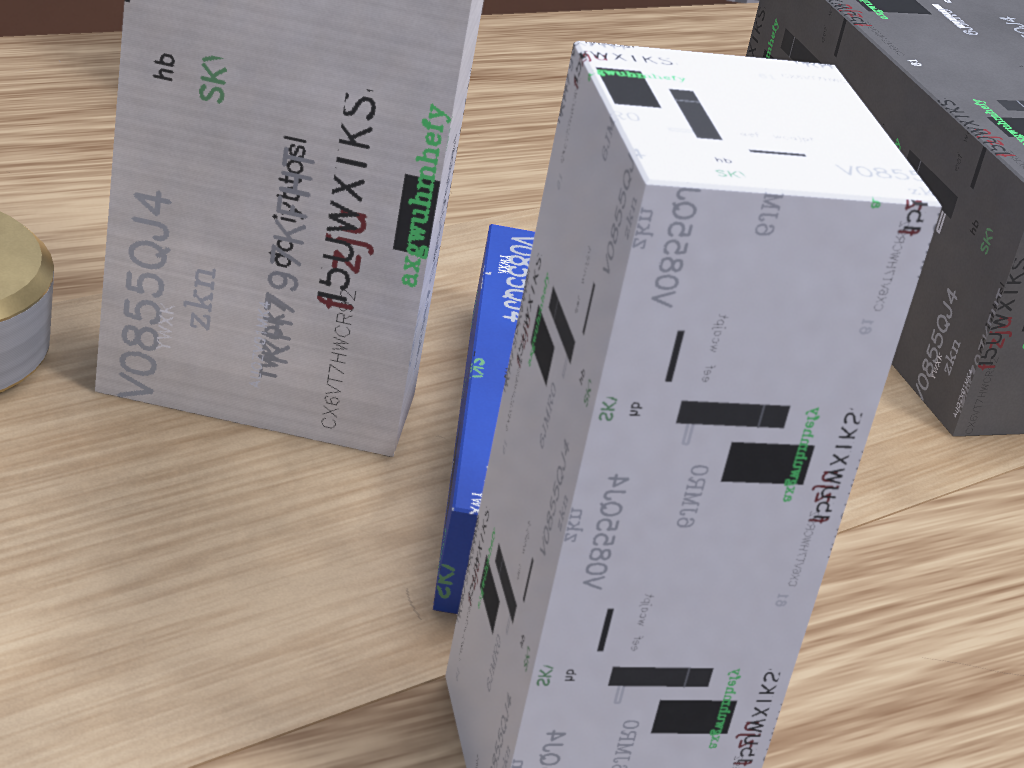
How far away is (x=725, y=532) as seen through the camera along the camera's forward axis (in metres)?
0.448

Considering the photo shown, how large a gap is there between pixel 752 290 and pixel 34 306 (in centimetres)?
28.6

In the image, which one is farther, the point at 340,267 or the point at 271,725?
the point at 340,267

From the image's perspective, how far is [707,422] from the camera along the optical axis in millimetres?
430

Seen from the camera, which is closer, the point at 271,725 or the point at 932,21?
the point at 271,725

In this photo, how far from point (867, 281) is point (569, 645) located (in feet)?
0.360

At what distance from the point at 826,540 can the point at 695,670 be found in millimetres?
45

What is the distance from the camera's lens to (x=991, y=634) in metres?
0.612

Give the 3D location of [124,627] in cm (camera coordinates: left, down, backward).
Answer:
(10.6, 6.7, -54.3)

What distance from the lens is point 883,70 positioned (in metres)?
0.745

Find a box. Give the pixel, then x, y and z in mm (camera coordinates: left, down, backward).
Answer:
(681, 409), at (-36, 5, -427)

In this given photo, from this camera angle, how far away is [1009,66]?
29.70 inches

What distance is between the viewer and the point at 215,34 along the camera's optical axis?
57.0 centimetres

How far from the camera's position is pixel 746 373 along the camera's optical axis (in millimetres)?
425

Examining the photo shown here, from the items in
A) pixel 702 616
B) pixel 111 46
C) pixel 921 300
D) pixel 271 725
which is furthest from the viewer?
pixel 111 46

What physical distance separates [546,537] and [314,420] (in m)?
0.192

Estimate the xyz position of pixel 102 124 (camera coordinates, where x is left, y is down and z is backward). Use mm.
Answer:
(165, -105, -803)

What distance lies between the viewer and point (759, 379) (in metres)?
0.426
